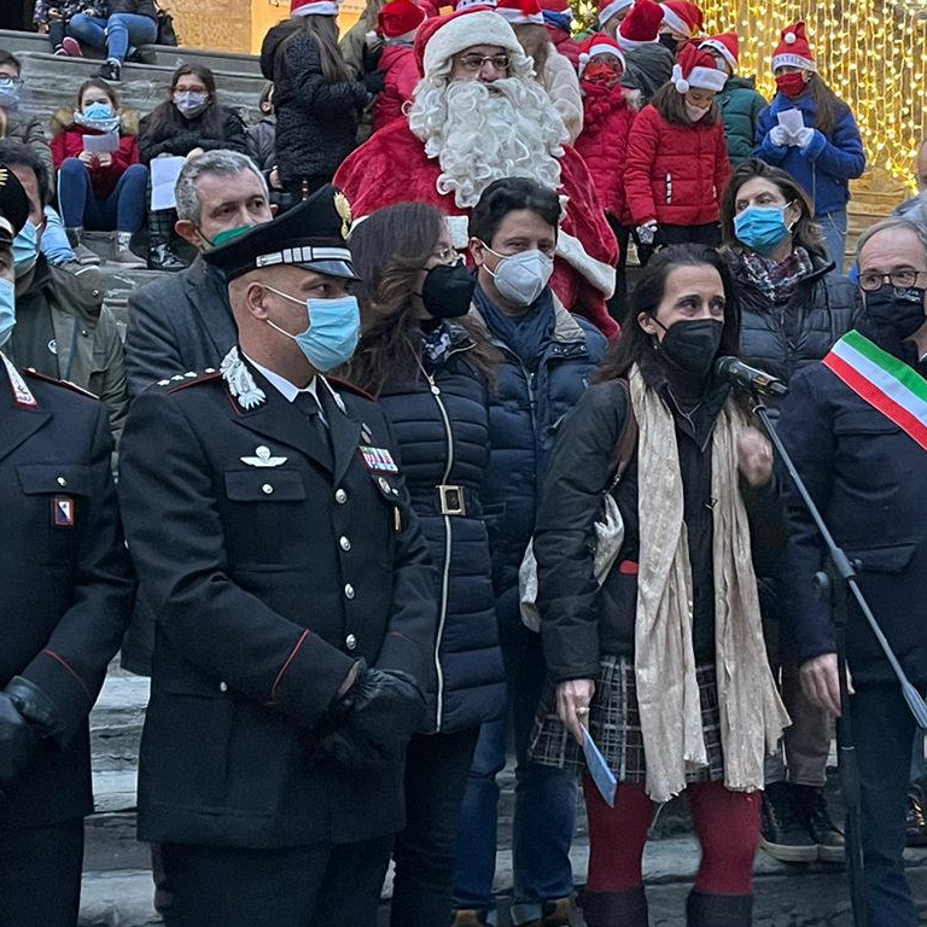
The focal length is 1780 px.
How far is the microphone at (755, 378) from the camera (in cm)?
368.9
